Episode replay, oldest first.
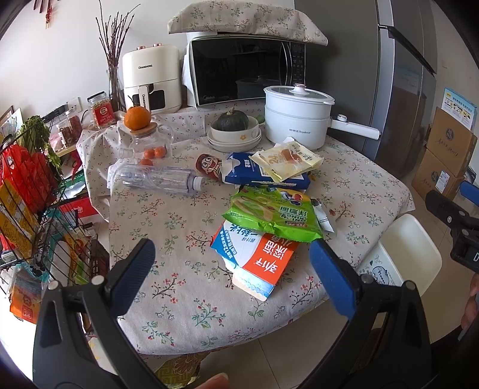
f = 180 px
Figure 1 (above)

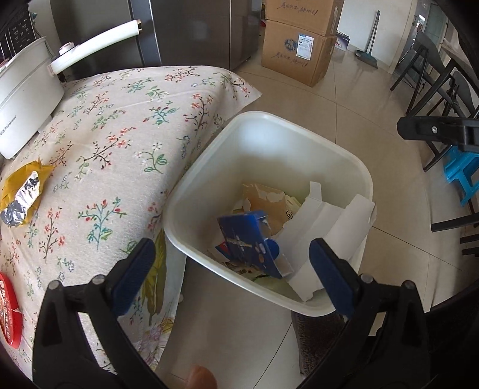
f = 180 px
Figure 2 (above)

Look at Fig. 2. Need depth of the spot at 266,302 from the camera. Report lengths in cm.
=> 36.1
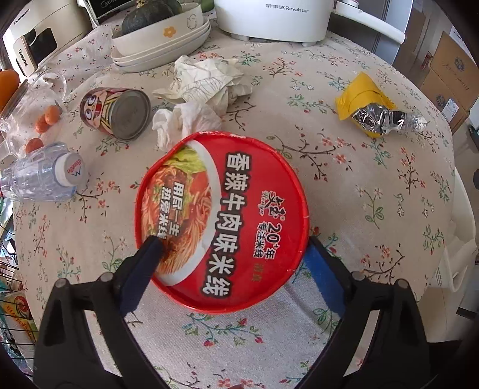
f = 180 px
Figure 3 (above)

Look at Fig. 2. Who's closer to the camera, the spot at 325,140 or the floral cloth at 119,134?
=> floral cloth at 119,134
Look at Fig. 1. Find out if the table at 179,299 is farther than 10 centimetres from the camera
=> yes
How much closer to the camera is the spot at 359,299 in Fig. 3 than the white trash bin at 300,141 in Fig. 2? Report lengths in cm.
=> 21.0
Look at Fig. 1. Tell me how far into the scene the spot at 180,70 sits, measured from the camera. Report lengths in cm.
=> 61.3
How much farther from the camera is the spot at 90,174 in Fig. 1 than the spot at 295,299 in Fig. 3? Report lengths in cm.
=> 48.2
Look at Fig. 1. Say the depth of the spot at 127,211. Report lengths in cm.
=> 38.3
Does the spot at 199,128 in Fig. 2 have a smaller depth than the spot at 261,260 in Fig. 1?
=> yes
